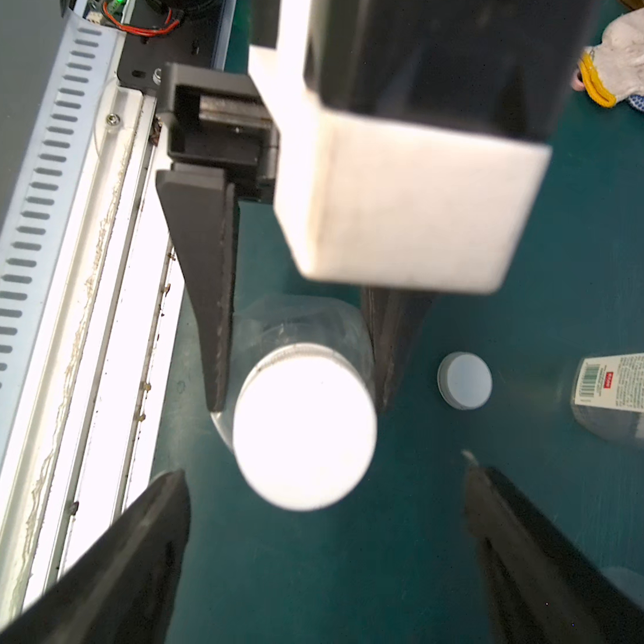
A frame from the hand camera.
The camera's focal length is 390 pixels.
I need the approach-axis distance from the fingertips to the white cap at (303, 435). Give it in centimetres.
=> ~1.2 centimetres
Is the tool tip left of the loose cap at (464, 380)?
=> Yes
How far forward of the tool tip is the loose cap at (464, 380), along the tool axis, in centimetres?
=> ~17.8 centimetres
